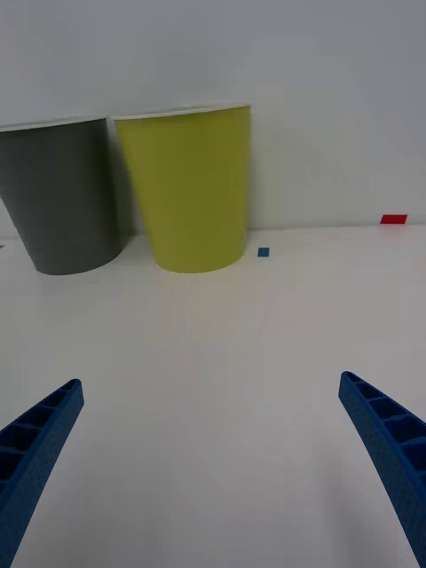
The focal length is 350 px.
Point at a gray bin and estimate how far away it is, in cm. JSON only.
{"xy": [61, 193], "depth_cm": 50.5}
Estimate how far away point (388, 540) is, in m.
0.213
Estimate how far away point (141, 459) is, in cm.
27.4
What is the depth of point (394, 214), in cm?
64.4
